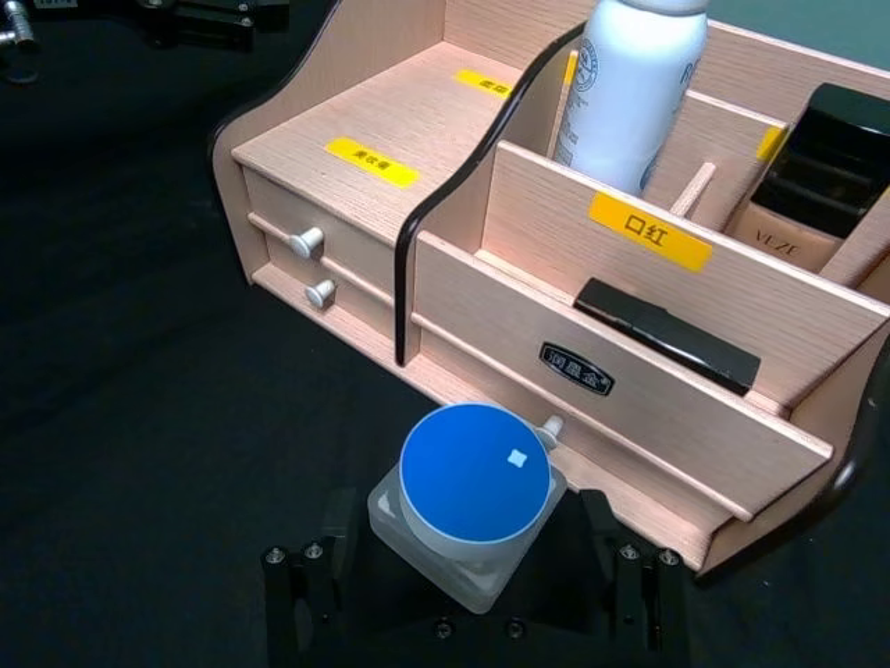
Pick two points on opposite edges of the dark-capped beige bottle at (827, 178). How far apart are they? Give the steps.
Physical size ≈ 3.8 cm
Edge pixels: (779, 148), (872, 207)
Size in the image = √((872 - 779)² + (207 - 148)²) = 110 px
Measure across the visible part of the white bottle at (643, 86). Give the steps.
Physical size ≈ 4.3 cm
Edge pixels: (578, 61), (682, 102)
Size in the image = √((682 - 578)² + (102 - 61)²) = 112 px
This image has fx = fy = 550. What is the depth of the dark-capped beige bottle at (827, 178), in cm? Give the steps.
Depth = focal length · physical size / size in the image = 550 · 3.8 / 110 = 19.0 cm
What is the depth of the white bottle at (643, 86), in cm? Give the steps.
Depth = focal length · physical size / size in the image = 550 · 4.3 / 112 = 21.1 cm
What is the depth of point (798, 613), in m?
0.218
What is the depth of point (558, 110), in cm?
27.3
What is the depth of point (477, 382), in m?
0.264
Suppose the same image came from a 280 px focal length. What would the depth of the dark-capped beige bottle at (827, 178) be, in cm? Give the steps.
Depth = focal length · physical size / size in the image = 280 · 3.8 / 110 = 9.7 cm
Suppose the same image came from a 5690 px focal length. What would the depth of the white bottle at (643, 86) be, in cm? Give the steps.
Depth = focal length · physical size / size in the image = 5690 · 4.3 / 112 = 218.5 cm
